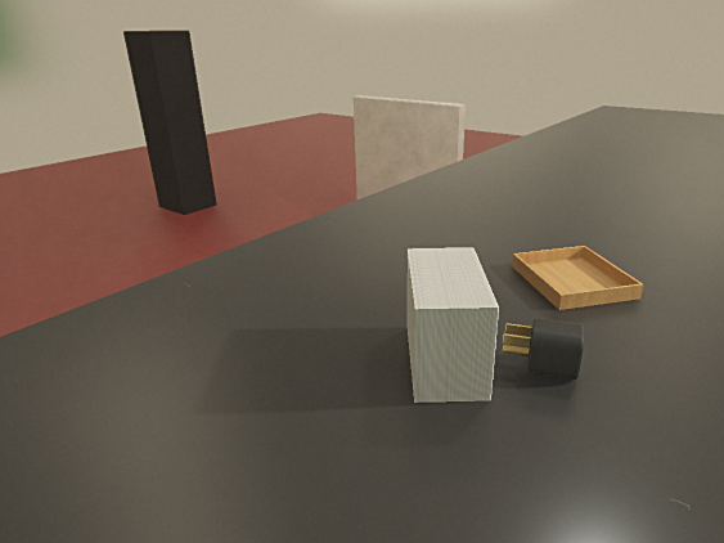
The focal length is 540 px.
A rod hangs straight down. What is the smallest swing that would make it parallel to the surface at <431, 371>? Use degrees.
0
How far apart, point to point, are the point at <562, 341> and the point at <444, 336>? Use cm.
7.3
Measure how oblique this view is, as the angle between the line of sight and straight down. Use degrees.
65
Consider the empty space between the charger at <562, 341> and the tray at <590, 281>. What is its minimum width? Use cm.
6.4
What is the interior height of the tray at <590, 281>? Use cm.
1.0
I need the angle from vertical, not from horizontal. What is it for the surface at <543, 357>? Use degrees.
0
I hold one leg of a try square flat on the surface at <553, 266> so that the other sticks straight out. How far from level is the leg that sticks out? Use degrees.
88
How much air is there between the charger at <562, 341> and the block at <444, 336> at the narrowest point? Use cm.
1.2
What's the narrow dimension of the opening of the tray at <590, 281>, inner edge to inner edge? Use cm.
6.4
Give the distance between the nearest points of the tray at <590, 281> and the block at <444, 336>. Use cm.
7.2
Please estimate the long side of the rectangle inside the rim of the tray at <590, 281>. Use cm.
7.6
